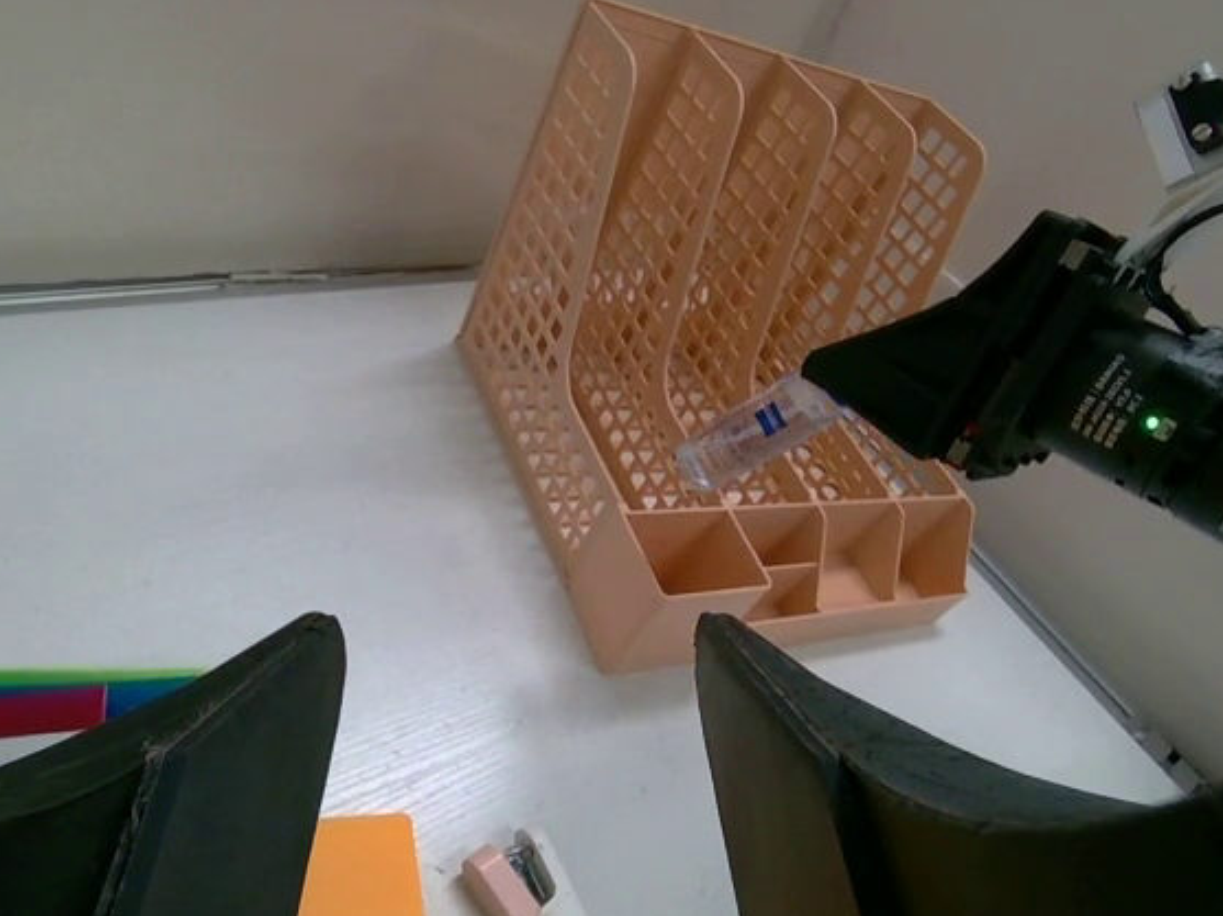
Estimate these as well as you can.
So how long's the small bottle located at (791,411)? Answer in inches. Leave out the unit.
3.1
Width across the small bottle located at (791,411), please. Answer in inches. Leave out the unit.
1.2
